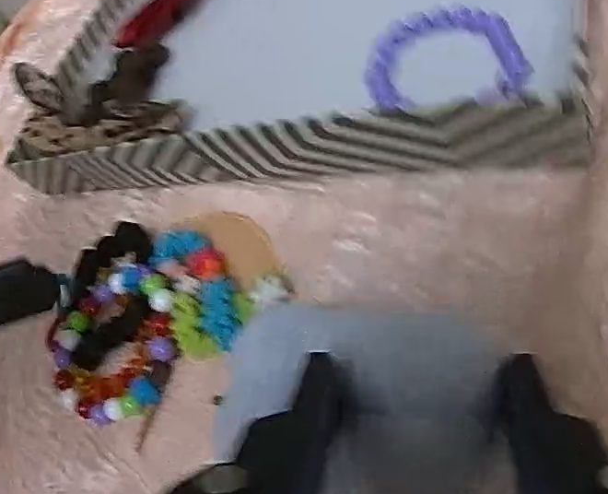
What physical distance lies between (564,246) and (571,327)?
2.7 cm

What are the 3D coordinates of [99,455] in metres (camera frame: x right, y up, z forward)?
(-0.086, -0.084, 0.210)

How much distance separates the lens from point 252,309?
199mm

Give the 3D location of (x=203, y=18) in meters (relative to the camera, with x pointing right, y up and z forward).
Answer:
(-0.070, 0.145, 0.344)

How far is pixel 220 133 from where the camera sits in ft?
0.678

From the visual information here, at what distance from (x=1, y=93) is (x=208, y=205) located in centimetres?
41.2

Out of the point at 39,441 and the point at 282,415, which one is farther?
the point at 39,441

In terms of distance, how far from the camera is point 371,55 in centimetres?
23.7

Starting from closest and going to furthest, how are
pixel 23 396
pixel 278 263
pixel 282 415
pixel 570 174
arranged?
1. pixel 282 415
2. pixel 570 174
3. pixel 278 263
4. pixel 23 396

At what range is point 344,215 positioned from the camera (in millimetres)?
204

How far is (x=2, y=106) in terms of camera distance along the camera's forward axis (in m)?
0.507

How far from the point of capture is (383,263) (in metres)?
0.183

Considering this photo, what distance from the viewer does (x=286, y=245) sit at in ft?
0.695

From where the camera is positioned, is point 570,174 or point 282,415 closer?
point 282,415

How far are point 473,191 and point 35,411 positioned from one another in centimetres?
22.3

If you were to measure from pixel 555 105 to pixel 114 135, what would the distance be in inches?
9.06

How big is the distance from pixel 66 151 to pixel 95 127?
0.087ft

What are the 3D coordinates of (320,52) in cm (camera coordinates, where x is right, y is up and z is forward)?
(0.6, 9.1, 25.8)

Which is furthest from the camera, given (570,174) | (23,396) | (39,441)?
(23,396)

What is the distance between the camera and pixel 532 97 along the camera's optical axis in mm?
143

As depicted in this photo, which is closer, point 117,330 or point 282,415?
point 282,415

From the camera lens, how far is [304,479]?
0.084 m
